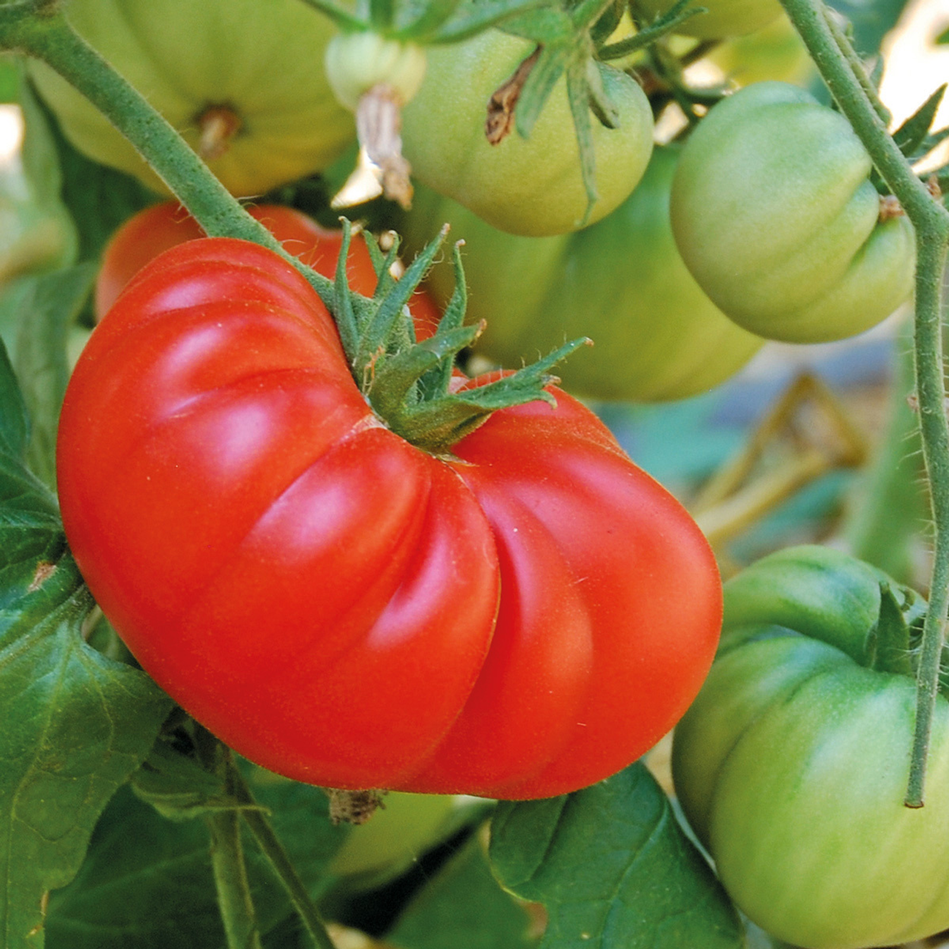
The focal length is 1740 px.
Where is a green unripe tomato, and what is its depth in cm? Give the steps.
Position in the image: (597, 299)
Edge pixels: (409, 228), (756, 350)
Span in the image = sqrt((756 - 409)^2 + (350 - 228)^2) = 368 px
Physical span: about 7.7 cm
Depth = focal length * physical span / span in the image = 1740 * 7.7 / 368 = 36.4 cm
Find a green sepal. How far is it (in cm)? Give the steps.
Position in the image: (425, 362)
Edge pixels: (336, 278), (490, 413)
Span in the image = sqrt((490 - 336)^2 + (413 - 278)^2) = 205 px
Physical span: about 3.1 cm
Depth = focal length * physical span / span in the image = 1740 * 3.1 / 205 = 26.3 cm
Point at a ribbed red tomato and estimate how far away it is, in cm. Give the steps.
Position in the image: (371, 552)
Edge pixels: (68, 395), (679, 713)
Span in the image = sqrt((679 - 68)^2 + (713 - 395)^2) = 689 px
Physical span: about 10.0 cm
Depth = focal length * physical span / span in the image = 1740 * 10.0 / 689 = 25.3 cm
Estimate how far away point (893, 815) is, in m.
0.290
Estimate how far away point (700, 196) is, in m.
0.305
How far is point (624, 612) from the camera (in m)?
0.263
